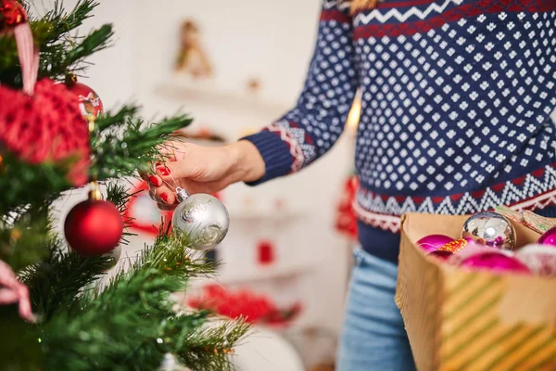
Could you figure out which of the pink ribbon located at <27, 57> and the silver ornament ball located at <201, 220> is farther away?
the silver ornament ball
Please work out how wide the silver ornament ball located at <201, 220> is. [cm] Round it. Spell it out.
six centimetres
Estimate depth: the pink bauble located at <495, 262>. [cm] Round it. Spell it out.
seventy-four centimetres
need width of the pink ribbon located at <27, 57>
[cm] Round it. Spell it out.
two centimetres
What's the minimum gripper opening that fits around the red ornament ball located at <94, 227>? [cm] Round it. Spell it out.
six centimetres
